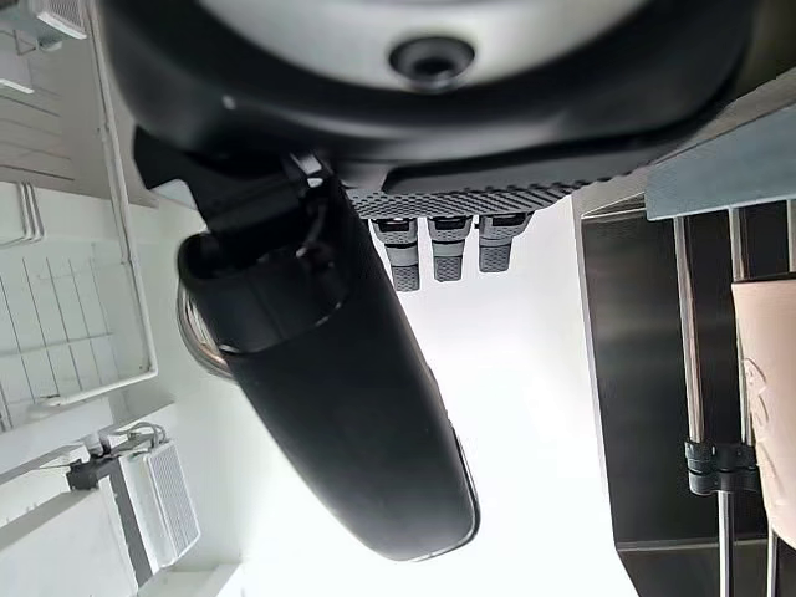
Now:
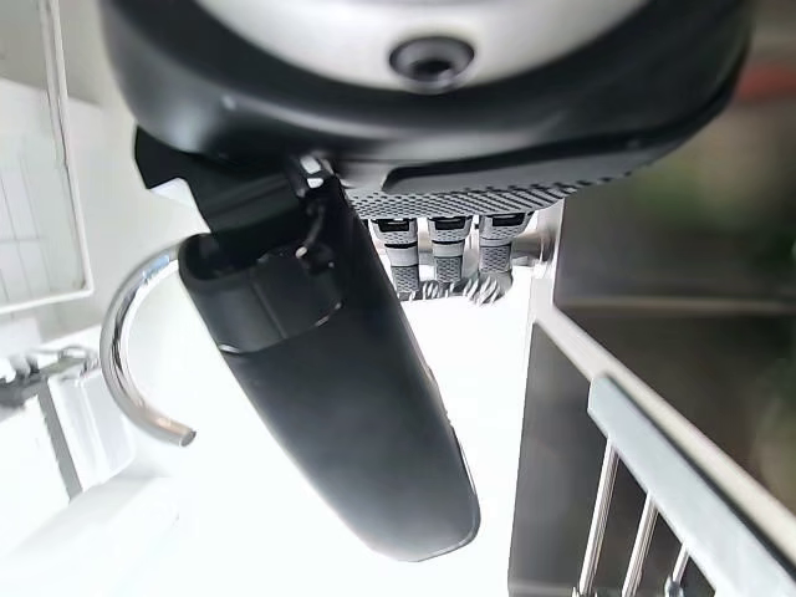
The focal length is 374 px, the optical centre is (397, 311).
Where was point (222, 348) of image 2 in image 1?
on the gripper
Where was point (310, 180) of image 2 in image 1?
on the gripper
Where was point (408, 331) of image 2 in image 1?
on the gripper
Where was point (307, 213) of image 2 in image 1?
on the gripper
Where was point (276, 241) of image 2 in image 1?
on the gripper
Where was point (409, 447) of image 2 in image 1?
on the gripper
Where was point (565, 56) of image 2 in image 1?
on the gripper
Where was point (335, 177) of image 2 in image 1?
on the gripper
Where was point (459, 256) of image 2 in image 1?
on the gripper
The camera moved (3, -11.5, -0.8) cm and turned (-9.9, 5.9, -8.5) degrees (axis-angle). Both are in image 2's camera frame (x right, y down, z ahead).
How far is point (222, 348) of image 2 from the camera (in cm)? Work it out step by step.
Match in image 1: it moves with the camera, so can't triangulate
Estimated depth ≈ 5.8 cm
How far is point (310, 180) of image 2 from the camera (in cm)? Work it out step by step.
Match in image 1: it moves with the camera, so can't triangulate
Estimated depth ≈ 5.6 cm
